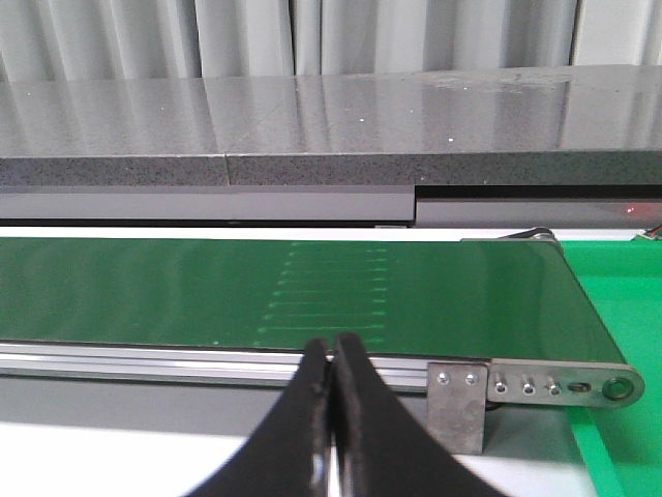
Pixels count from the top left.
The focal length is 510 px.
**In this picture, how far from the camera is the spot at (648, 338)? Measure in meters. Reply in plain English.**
Roughly 0.407 m from the viewpoint.

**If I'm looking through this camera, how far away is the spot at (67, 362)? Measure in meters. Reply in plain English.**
Roughly 0.329 m from the viewpoint.

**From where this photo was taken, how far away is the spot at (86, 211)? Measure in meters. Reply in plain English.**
Depth: 0.669 m.

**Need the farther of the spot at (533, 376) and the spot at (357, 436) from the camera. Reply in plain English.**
The spot at (533, 376), it's more distant.

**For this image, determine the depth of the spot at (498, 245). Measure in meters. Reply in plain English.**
Around 0.414 m.

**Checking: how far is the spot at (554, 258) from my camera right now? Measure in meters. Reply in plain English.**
Close to 0.391 m.

